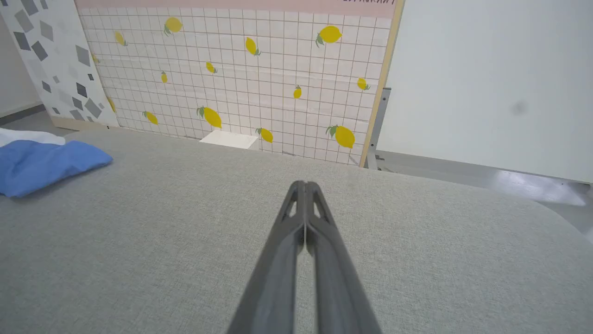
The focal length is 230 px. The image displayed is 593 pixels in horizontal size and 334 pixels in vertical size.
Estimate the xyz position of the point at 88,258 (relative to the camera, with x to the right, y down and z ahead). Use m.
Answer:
(-0.226, 0.101, 0.240)

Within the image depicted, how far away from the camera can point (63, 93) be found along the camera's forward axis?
1181mm

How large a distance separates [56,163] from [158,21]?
0.786m

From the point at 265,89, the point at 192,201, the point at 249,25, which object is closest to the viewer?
the point at 192,201

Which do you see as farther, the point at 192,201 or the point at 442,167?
the point at 442,167

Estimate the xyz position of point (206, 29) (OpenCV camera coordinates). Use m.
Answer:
(-0.332, -0.507, 0.838)

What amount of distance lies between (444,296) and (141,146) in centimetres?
55.4

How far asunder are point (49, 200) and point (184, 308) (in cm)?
28.5

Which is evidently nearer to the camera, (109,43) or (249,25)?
(249,25)

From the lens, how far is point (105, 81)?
3.523 feet

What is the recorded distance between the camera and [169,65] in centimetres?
94.8

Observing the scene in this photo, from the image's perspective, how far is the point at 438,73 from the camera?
896mm

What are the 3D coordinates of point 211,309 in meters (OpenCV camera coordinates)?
(-0.076, 0.130, 0.205)

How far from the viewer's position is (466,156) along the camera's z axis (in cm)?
103.4

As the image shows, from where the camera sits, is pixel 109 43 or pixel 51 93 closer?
pixel 109 43

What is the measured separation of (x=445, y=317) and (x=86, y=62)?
5.028 feet

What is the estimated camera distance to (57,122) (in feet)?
4.357

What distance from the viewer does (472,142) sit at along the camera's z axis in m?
0.996

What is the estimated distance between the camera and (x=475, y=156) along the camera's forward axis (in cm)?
102.4

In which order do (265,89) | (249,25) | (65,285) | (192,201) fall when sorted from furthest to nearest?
(265,89) > (249,25) > (192,201) > (65,285)

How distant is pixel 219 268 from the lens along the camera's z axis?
238 mm

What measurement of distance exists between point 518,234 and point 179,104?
1.181 metres

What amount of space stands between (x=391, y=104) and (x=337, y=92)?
1.023 ft
